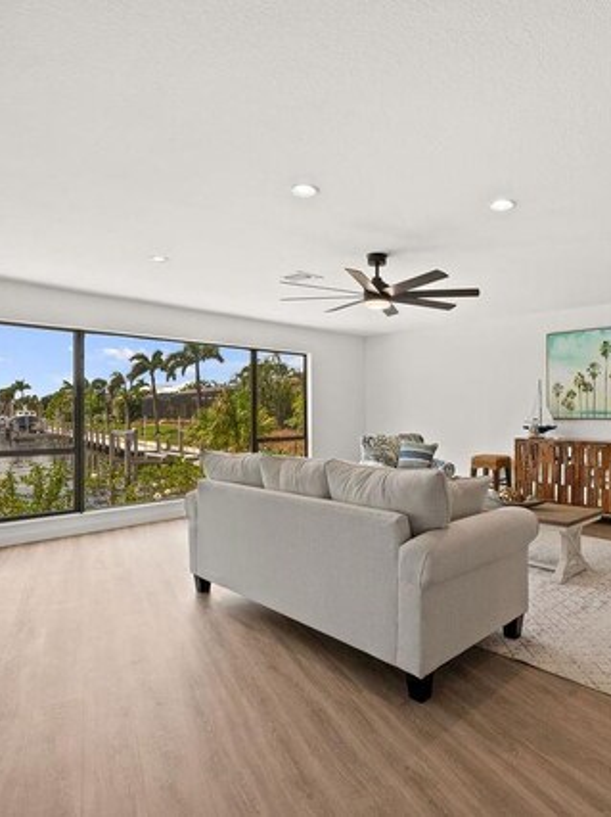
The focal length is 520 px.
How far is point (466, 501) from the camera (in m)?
2.672
